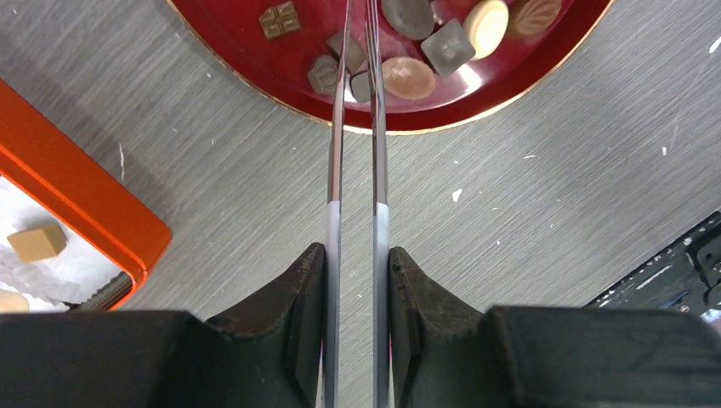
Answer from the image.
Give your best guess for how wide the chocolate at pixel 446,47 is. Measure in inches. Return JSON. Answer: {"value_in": 1.0}
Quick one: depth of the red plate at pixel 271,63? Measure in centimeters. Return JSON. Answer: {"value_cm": 23.2}
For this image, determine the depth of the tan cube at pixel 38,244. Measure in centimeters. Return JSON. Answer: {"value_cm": 23.4}
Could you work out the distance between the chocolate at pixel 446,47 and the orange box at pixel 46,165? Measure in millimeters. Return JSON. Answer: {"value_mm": 241}
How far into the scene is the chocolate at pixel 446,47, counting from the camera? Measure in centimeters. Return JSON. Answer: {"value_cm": 22.7}
